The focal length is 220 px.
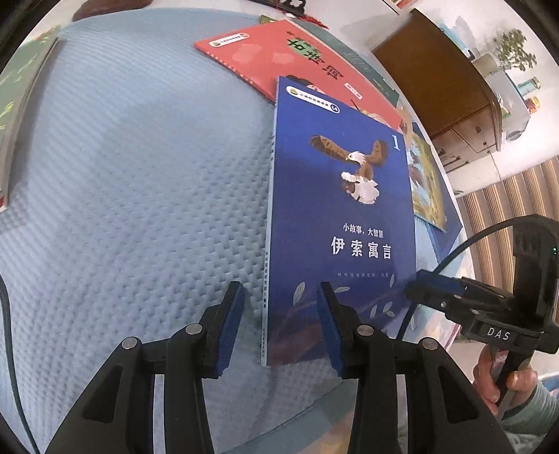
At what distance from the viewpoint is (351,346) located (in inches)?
2.72

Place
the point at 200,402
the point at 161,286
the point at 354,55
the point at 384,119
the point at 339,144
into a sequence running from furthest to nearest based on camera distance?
the point at 354,55, the point at 384,119, the point at 339,144, the point at 161,286, the point at 200,402

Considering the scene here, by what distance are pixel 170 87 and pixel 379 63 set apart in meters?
0.602

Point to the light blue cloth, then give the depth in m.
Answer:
(137, 170), 0.106 m

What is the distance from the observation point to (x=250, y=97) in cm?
16.0

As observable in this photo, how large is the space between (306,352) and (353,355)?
0.065 m

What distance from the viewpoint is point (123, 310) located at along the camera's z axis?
8.5cm

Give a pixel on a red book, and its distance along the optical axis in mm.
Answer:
[282,57], 186 mm

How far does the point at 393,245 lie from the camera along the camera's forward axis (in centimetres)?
17.8

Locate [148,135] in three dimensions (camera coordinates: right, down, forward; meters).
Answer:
(-0.082, -0.058, 0.114)

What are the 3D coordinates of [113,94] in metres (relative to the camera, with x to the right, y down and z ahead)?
(-0.120, -0.097, 0.104)

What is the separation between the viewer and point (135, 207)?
0.332ft

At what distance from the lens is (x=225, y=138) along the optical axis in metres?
0.139

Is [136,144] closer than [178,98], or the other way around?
[136,144]

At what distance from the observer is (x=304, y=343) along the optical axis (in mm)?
121

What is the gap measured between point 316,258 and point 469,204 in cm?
187.9

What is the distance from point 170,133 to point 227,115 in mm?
45

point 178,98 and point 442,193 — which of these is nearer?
point 178,98

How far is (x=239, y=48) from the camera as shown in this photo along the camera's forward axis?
0.542 feet
